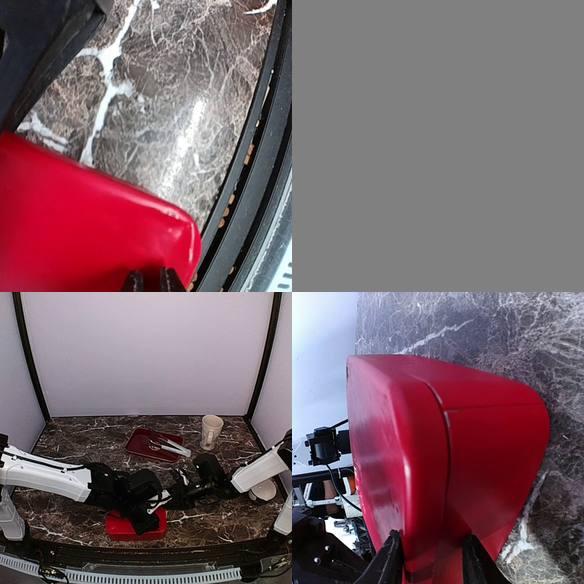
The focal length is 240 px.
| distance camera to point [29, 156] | 0.084m |
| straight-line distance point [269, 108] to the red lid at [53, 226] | 0.180m |
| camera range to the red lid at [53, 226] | 0.085m |
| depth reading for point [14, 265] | 0.082m |
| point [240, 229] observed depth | 0.171m |
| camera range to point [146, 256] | 0.088m |
